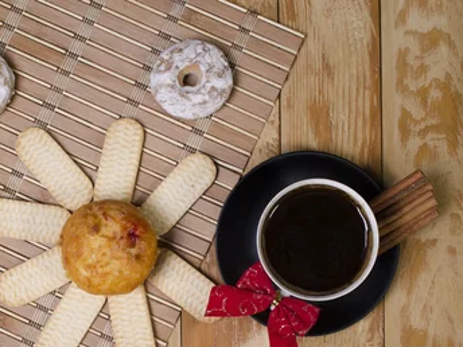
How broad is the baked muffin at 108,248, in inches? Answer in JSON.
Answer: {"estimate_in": 2.8}
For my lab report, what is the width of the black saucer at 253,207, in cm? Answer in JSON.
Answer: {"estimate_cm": 14.2}
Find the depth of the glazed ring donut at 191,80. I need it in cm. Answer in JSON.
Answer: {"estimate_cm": 92.4}
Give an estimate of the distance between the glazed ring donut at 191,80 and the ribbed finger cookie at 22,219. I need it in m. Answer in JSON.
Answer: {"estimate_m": 0.175}
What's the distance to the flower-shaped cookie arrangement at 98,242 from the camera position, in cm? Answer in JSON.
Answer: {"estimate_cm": 85.8}
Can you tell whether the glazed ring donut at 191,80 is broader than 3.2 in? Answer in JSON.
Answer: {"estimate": false}
